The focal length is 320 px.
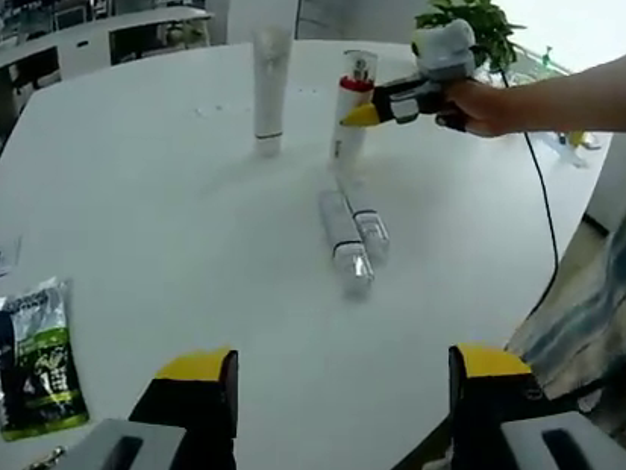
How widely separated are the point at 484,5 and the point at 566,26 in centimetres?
143.9

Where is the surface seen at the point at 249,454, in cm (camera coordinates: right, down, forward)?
(-4.8, 15.5, 18.5)

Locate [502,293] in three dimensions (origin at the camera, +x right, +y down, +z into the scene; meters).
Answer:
(0.205, 0.069, 0.303)

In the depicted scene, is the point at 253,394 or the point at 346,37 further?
the point at 346,37

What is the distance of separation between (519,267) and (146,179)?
1.619ft

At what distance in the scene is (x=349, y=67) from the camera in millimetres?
361

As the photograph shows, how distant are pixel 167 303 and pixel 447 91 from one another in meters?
0.381

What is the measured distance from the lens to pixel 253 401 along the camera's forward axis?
215mm

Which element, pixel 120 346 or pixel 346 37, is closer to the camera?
pixel 120 346

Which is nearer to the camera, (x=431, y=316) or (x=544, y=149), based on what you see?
(x=431, y=316)

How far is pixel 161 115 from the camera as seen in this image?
1.728 feet

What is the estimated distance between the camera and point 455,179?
0.460 m

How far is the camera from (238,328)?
0.849ft

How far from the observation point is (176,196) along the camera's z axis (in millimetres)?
371

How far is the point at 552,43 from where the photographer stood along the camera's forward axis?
1.479 meters

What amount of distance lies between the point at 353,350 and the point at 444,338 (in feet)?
0.282

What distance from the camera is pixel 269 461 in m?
0.182
